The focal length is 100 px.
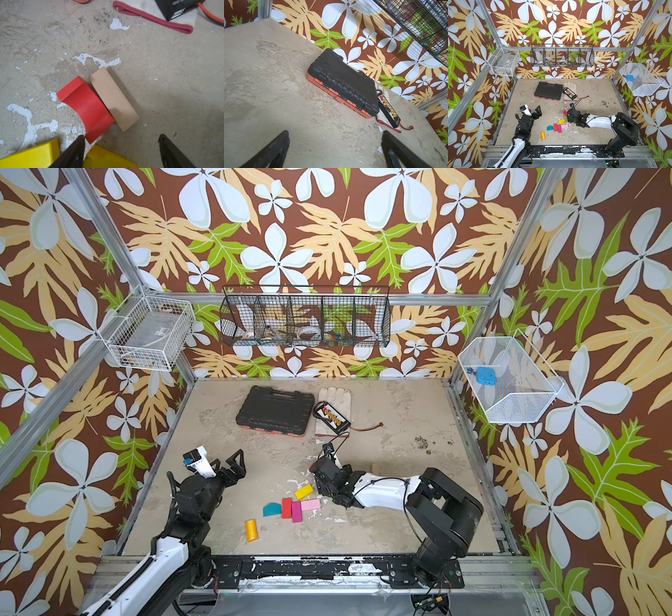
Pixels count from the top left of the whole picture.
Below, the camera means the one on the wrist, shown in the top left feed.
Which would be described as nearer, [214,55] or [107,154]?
[107,154]

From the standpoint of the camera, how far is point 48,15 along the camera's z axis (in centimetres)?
17.2

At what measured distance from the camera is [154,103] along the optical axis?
0.418 ft

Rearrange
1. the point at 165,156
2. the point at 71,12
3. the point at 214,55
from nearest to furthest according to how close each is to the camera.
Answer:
the point at 165,156 → the point at 214,55 → the point at 71,12

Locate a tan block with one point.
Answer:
[113, 99]

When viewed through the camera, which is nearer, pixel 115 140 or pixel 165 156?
pixel 165 156

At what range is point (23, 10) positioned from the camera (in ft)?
0.582

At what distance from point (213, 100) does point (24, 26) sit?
29.8 centimetres

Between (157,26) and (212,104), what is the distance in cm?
13.3

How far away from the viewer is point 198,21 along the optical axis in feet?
0.491

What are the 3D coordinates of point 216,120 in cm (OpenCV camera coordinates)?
(13.7, 4.5, 11.5)

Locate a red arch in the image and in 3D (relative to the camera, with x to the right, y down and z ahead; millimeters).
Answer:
[86,108], at (-30, 27, 120)

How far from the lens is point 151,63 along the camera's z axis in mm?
140

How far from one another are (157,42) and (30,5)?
0.708 feet

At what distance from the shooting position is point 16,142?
0.132 m

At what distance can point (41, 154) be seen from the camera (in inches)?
4.47

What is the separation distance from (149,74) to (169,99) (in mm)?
42

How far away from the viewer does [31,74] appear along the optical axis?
0.150 m

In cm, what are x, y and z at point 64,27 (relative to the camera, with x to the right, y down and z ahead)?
(-7.3, -8.4, 16.5)
